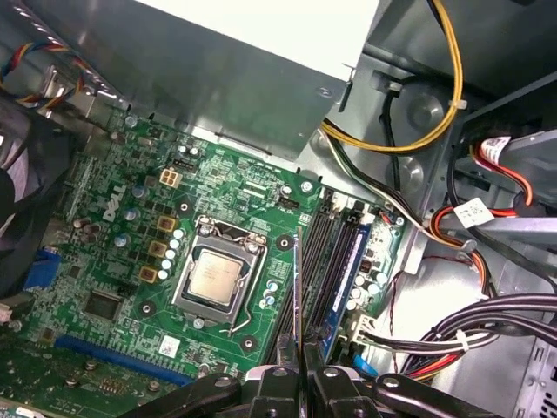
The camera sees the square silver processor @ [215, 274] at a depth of 24 centimeters.
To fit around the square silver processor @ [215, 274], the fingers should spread 3 centimeters.
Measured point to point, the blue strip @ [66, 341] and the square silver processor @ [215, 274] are 11 centimeters apart.
